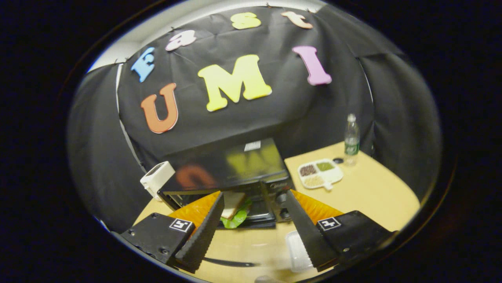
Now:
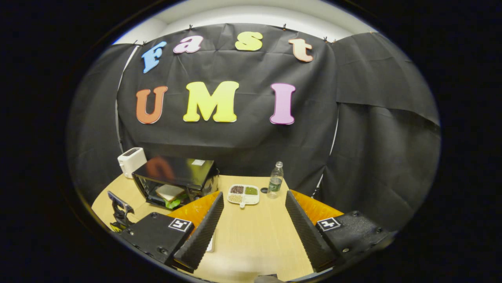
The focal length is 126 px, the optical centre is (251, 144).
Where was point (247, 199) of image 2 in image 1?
[328, 177]
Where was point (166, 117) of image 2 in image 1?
[186, 115]
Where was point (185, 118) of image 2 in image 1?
[209, 108]
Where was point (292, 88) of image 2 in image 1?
[313, 49]
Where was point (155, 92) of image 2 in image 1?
[163, 94]
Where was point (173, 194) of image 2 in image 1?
[232, 205]
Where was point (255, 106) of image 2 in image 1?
[286, 72]
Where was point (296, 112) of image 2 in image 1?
[328, 70]
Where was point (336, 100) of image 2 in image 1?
[354, 55]
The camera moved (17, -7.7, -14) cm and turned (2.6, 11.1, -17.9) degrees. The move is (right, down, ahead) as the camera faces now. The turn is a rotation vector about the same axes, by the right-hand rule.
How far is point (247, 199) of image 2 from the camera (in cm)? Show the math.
Same point in image 1: (328, 177)
Lens distortion: too large to triangulate
Depth ≈ 55.0 cm
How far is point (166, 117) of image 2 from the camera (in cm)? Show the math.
Same point in image 1: (186, 115)
Lens distortion: too large to triangulate
Depth ≈ 68.2 cm
